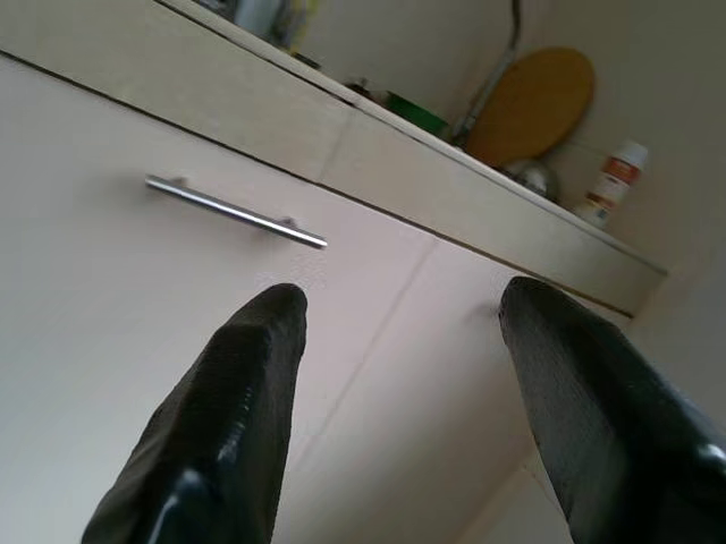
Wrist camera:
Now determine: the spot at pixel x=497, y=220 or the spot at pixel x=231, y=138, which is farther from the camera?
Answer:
the spot at pixel x=497, y=220
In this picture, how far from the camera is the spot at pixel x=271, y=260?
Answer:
41.1cm
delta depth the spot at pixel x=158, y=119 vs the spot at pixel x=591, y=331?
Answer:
25.5cm
